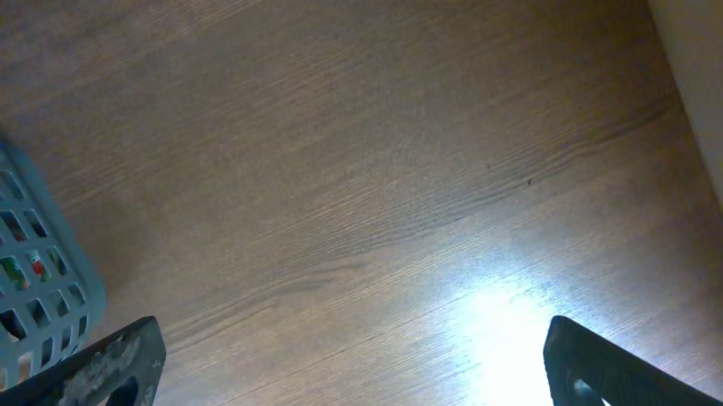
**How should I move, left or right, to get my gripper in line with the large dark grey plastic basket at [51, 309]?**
left

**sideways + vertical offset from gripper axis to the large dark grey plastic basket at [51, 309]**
235 mm to the left, 119 mm down

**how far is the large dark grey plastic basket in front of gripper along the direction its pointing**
145 mm

